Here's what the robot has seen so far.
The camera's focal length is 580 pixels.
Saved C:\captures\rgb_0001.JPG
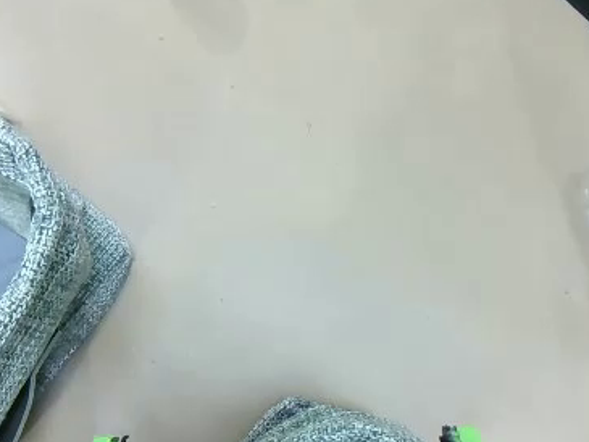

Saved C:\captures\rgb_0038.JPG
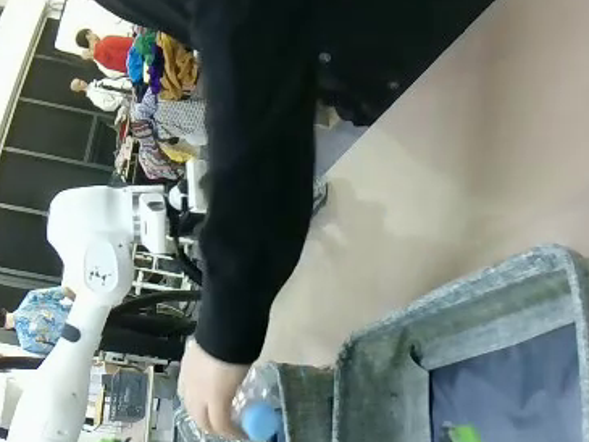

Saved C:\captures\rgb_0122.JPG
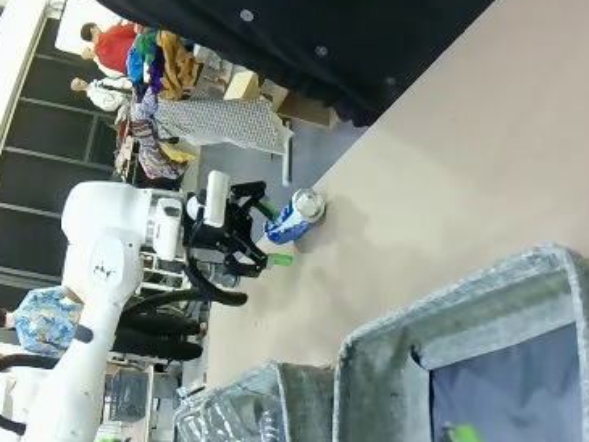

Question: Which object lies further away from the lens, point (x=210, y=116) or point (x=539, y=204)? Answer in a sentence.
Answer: Depth comparison of point (x=210, y=116) and point (x=539, y=204): the farther is point (x=210, y=116).

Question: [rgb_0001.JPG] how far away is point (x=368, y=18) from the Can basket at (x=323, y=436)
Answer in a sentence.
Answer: The real-world distance between the Can basket at (x=323, y=436) and point (x=368, y=18) is approximately 9.1 inches.

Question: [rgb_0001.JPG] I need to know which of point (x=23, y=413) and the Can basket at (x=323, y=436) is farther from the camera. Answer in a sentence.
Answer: Of the pair point (x=23, y=413) and the Can basket at (x=323, y=436), the one farther out is point (x=23, y=413).

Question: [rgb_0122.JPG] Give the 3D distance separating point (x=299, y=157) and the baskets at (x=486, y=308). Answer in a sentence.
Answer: The segment joining point (x=299, y=157) and the baskets at (x=486, y=308) has a length of 120.2 inches.

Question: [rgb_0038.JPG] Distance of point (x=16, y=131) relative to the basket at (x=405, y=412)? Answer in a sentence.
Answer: Going straight from the basket at (x=405, y=412) to point (x=16, y=131) covers 263.4 inches.

